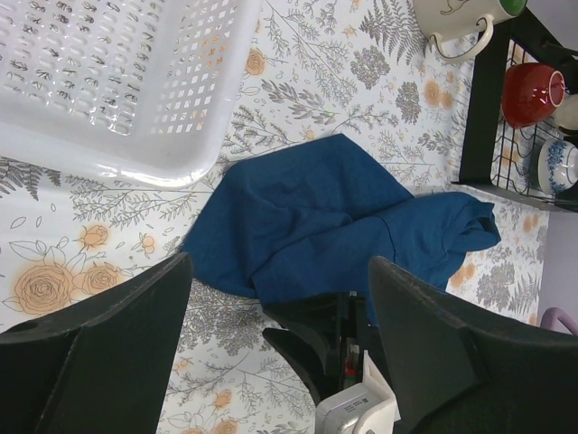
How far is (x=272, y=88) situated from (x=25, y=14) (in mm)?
223

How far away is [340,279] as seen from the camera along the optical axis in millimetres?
415

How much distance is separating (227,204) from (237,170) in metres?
0.037

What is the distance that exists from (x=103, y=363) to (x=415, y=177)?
0.533 meters

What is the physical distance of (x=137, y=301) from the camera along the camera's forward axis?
9.6 centimetres

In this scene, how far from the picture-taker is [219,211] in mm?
364

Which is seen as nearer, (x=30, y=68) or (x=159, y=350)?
(x=159, y=350)

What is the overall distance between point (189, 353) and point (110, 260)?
124mm

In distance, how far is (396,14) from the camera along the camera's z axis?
49.1 centimetres

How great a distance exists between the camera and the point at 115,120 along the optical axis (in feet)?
0.997

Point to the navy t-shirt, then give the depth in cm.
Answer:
(316,227), 41.4 cm

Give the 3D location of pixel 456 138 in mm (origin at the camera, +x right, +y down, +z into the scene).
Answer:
(295, -137, 594)

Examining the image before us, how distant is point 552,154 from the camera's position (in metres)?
0.700

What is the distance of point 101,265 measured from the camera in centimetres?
31.0

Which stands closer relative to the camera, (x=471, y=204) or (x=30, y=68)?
(x=30, y=68)

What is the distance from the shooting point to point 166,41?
0.322 meters

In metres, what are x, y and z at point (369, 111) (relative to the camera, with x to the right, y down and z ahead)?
(0.119, -0.146, 0.477)

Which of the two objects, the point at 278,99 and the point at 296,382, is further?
the point at 296,382
